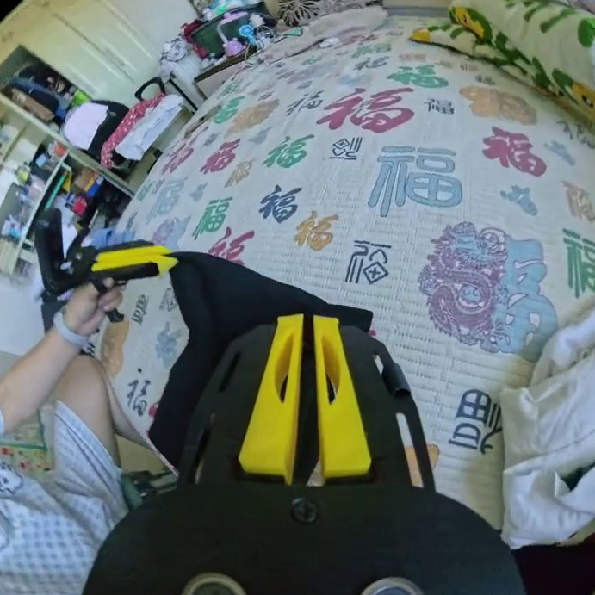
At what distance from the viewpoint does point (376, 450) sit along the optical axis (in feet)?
0.184

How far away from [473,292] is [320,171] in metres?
0.303

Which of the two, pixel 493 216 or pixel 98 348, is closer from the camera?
pixel 493 216

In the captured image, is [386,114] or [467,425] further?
[386,114]

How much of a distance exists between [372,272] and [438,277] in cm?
8.0

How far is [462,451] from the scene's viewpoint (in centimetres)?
17.8

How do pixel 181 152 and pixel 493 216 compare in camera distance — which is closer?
pixel 493 216

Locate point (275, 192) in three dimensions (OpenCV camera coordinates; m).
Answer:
(-0.039, -0.187, 0.410)

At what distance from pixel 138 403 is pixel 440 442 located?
0.533m

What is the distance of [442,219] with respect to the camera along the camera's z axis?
0.273 metres

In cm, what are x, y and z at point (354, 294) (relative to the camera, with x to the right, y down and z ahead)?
(6.9, -0.5, 28.8)

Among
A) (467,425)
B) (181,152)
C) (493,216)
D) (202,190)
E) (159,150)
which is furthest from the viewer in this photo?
(159,150)

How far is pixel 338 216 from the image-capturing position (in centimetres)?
33.6

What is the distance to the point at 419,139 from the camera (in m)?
0.333

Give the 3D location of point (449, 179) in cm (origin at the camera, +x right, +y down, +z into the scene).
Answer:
(21.6, -17.7, 28.7)

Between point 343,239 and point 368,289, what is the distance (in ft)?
0.267

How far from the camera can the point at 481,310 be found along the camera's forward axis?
21.9 centimetres

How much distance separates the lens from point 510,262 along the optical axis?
0.219 m

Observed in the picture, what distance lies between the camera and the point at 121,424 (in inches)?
18.99

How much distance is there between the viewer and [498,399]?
0.182 metres

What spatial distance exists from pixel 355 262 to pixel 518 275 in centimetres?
20.7

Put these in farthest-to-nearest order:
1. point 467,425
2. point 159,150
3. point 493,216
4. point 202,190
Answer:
1. point 159,150
2. point 202,190
3. point 493,216
4. point 467,425

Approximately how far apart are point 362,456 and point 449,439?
217mm
